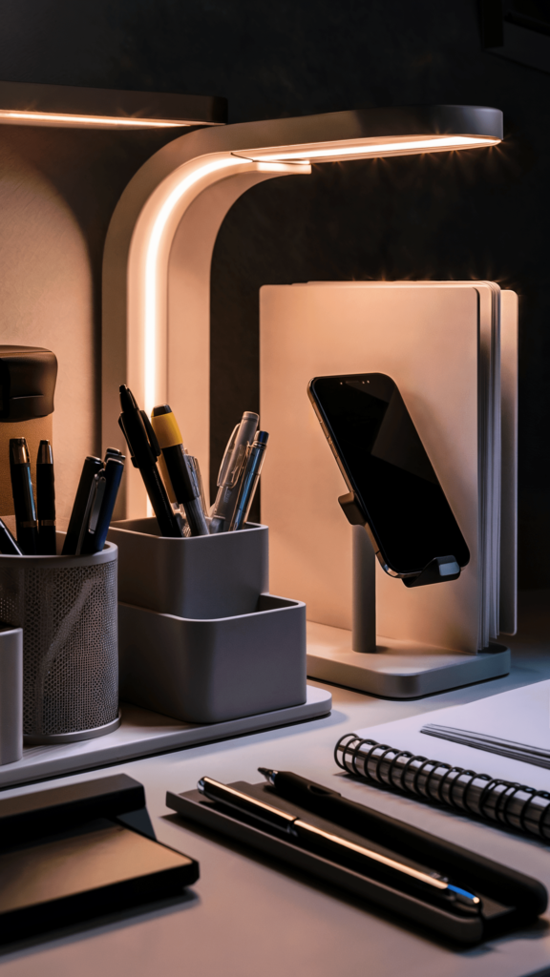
Q: the silver pen at 340,845 further than 200 cm from cam
Write 1 for yes and 0 for no.
A: 0
Q: Quick one: depth of the beige notebook at 439,411, in centimeters? Number only.
A: 92.8
Q: Find the distance between the gray pen holder at 204,624 and the camera. (in centimeters) Number only.
A: 79.2
Q: What depth does the camera see the desk organizer tray at 343,874 at, in centimeters? Number only.
A: 63.4
Q: Which is nearest the camera out of point 493,543 and point 449,34?
A: point 493,543
Q: What is the depth value of the phone stand, in centimeters? Number only.
A: 91.4
